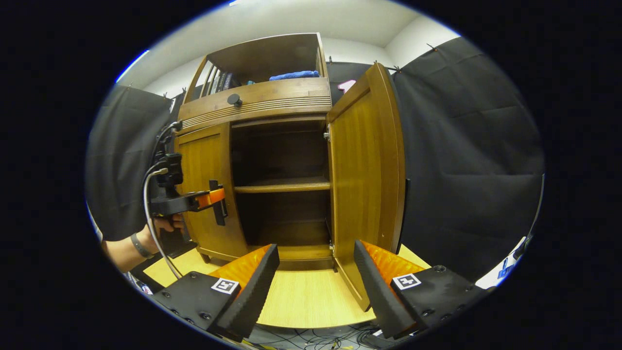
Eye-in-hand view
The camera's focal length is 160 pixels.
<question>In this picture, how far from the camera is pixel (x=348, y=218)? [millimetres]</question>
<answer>317 mm</answer>
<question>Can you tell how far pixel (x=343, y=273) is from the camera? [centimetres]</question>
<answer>36.2 cm</answer>
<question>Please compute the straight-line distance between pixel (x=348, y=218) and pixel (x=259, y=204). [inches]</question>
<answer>25.5 in</answer>
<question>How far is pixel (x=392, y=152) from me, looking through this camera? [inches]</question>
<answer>5.7 in</answer>
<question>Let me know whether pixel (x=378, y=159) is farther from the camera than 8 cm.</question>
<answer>yes</answer>
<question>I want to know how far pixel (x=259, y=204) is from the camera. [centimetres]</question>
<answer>84.0 cm</answer>
